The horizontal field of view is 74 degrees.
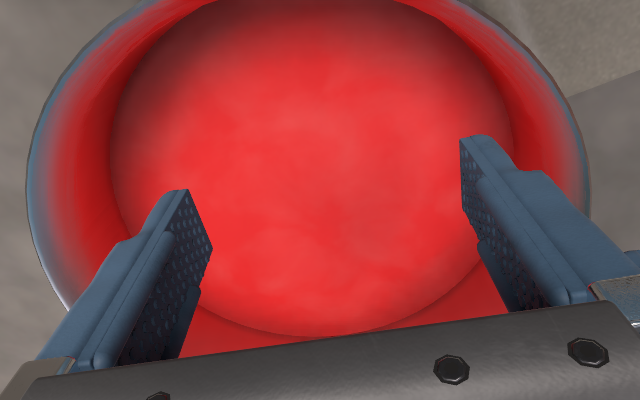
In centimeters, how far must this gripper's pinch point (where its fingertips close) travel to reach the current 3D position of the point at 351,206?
12.5

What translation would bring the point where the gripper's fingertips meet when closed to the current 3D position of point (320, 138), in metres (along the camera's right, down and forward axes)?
(-0.002, -0.036, 0.099)

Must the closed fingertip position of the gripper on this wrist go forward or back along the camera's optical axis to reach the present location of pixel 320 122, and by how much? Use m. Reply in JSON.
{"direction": "forward", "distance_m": 0.094}

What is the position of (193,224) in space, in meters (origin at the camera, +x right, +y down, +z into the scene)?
(-0.045, 0.009, 0.151)

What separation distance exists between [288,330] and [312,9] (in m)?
0.234

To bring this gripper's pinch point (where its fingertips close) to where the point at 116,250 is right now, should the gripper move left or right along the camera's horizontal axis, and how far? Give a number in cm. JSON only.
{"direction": "left", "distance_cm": 6.1}

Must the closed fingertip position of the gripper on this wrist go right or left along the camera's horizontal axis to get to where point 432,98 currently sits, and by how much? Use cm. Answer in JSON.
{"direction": "right", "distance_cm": 6.1}

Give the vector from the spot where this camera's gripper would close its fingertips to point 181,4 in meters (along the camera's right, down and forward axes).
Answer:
(-0.055, -0.073, 0.007)

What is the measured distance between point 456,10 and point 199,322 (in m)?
0.261

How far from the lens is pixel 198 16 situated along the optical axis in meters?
0.218

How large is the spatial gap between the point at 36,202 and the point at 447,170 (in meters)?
0.223

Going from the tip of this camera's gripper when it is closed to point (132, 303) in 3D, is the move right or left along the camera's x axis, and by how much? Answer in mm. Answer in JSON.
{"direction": "left", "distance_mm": 48}

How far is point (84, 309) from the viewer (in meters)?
0.102

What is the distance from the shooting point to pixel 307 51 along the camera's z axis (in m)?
0.227

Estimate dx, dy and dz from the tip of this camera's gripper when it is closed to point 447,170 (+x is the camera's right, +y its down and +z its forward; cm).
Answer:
(7.7, -1.7, 10.9)

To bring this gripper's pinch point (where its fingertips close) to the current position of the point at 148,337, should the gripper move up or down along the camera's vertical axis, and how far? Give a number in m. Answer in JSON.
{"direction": "down", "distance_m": 0.037}

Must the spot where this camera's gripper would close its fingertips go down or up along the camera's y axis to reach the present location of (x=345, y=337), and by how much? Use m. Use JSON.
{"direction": "down", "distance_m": 0.023}

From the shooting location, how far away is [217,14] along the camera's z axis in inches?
8.59

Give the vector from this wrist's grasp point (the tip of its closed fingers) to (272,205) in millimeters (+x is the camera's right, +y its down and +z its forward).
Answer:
(-33, 5, 123)

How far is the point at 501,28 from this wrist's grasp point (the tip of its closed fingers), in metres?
0.090
